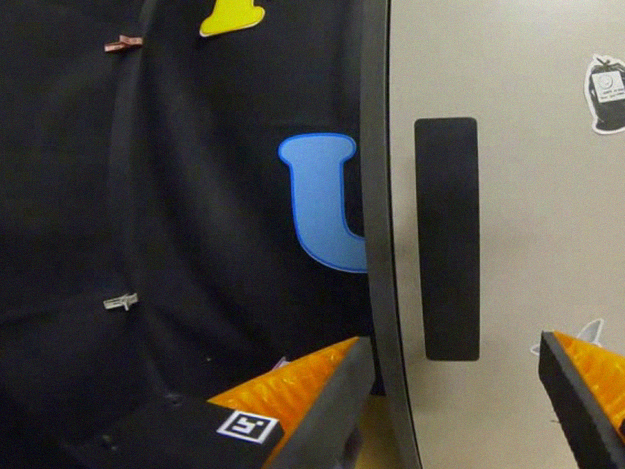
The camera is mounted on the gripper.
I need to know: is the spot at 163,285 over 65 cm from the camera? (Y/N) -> Y
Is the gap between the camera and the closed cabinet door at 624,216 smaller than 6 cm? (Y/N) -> N
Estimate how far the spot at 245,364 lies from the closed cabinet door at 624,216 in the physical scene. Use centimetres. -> ~84.8 cm
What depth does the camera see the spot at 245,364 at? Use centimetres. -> ~82.4 cm
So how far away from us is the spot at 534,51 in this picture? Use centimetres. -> ~14.4 cm
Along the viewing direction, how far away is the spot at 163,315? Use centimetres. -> ~83.6 cm
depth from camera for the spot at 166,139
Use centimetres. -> ~76.3 cm
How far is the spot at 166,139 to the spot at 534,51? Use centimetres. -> ~78.1 cm
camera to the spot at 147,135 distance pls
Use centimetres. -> ~76.8 cm
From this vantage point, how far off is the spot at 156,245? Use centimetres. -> ~80.5 cm
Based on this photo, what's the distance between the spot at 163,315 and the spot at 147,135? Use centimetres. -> ~47.2 cm
